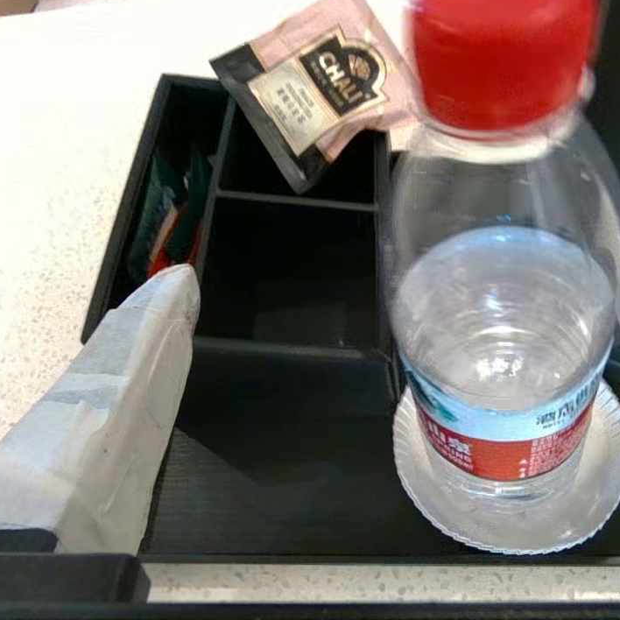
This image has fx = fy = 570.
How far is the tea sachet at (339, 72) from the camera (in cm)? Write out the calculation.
True size ≈ 9.3 cm
Edges: (253, 128), (390, 39)
Size in pixels = √((390 − 253)² + (128 − 39)²) = 163 px
Depth = focal length × true size ÷ size in pixels = 570 × 9.3 ÷ 163 = 32.5 cm
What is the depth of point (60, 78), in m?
0.526
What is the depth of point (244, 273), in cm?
30.4
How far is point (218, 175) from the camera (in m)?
0.282
